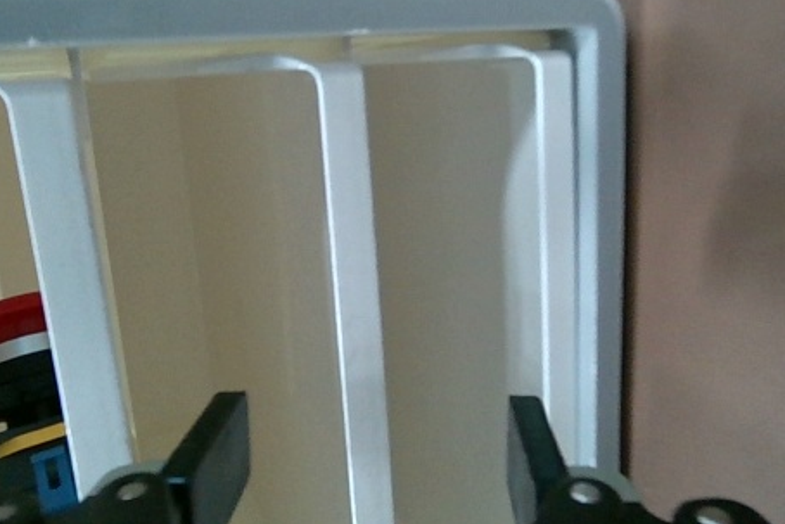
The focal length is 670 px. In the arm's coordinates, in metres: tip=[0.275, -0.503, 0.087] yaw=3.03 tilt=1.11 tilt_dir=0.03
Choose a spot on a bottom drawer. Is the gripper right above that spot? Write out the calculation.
Bottom drawer: pixel (453, 275)
Spot straight below the gripper: (654, 364)
Gap right in the picture ≈ -0.062 m
Gap up in the picture ≈ 0.016 m
Picture right, in the arm's axes = (cos(yaw), sin(yaw)) = (cos(3.03), sin(3.03)) = (-0.994, 0.111)
Picture up, in the arm's axes = (-sin(yaw), cos(yaw)) = (-0.111, -0.994)
Move = gap right · picture right + gap up · picture up = -0.062 · (-0.994, 0.111) + 0.016 · (-0.111, -0.994) = (0.060, -0.023) m
New position = tip + move = (0.275, -0.503) + (0.060, -0.023) = (0.335, -0.526) m
Distance to move = √(0.060² + (-0.023)²) = 0.064 m
Lined up (within 0.02 m)? 0.064 ≥ 0.02, so no
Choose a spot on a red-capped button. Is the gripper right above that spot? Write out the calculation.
Red-capped button: pixel (0, 345)
Spot straight below the gripper: (654, 364)
Gap right in the picture ≈ -0.070 m
Gap up in the picture ≈ 0.017 m
Picture right, in the arm's axes = (cos(yaw), sin(yaw)) = (cos(3.03), sin(3.03)) = (-0.994, 0.111)
Picture up, in the arm's axes = (-sin(yaw), cos(yaw)) = (-0.111, -0.994)
Move = gap right · picture right + gap up · picture up = -0.070 · (-0.994, 0.111) + 0.017 · (-0.111, -0.994) = (0.068, -0.025) m
New position = tip + move = (0.275, -0.503) + (0.068, -0.025) = (0.343, -0.528) m
Distance to move = √(0.068² + (-0.025)²) = 0.072 m
Lined up (within 0.02 m)? 0.072 ≥ 0.02, so no
